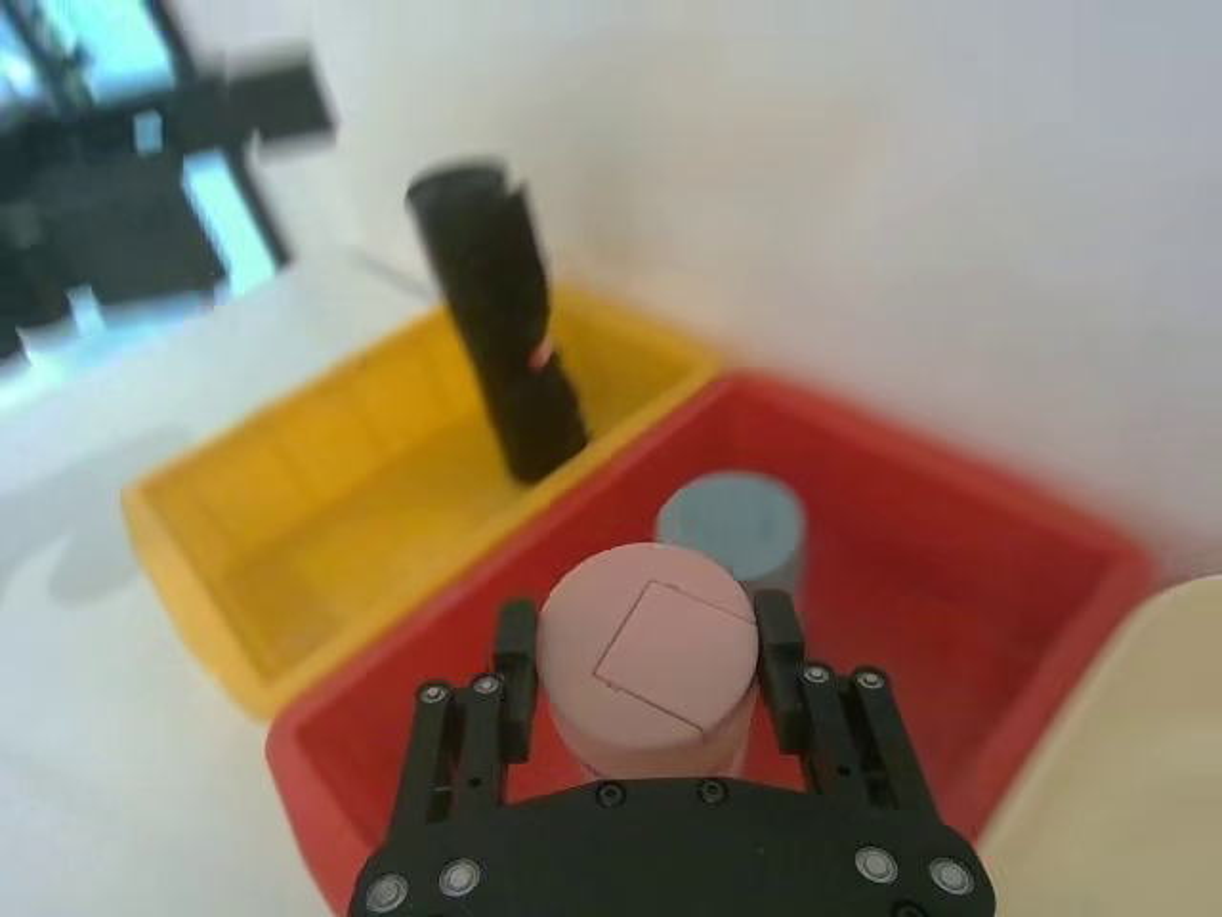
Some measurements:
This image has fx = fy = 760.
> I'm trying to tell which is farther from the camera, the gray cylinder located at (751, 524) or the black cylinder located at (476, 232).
the black cylinder
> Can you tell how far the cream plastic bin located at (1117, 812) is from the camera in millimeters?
245 millimetres
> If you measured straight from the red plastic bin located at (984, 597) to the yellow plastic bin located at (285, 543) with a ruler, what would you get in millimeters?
342 millimetres
